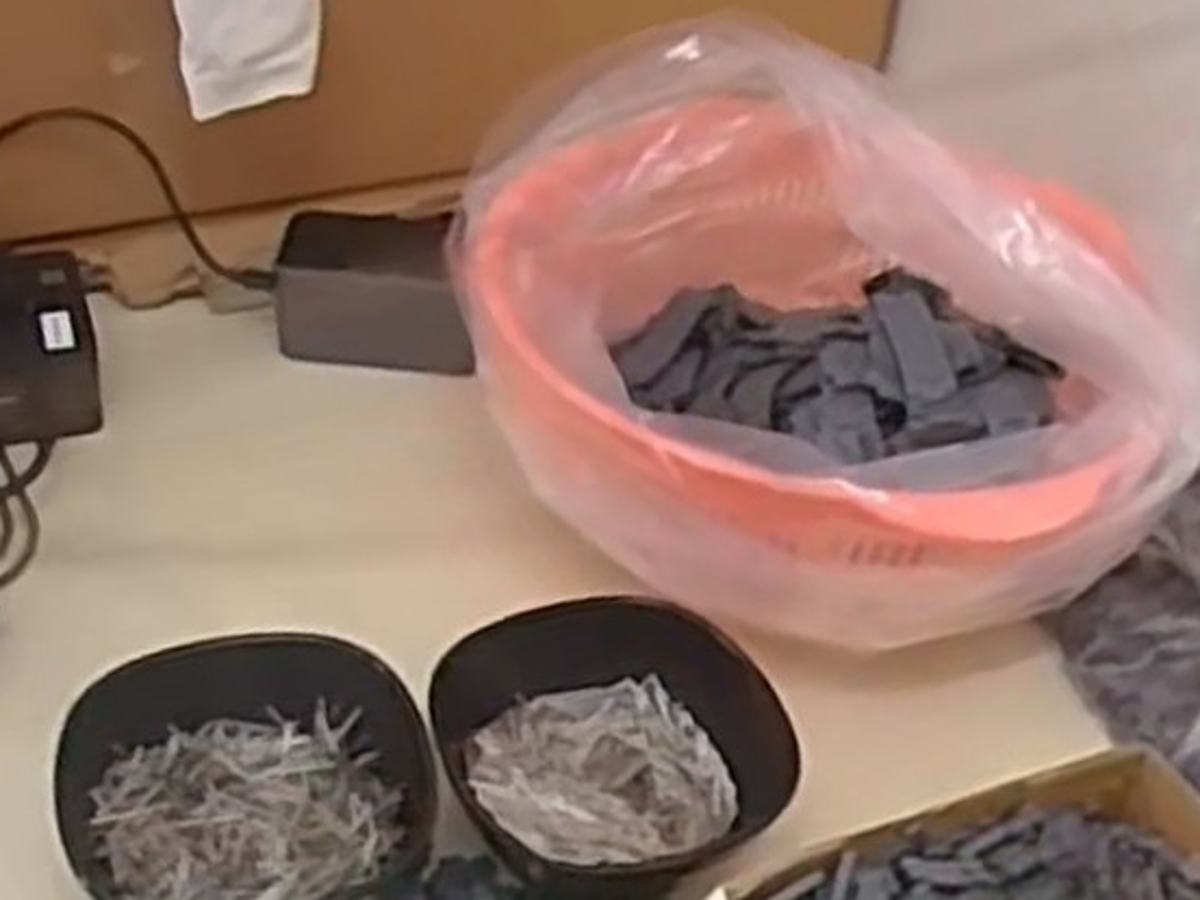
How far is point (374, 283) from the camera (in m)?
0.730
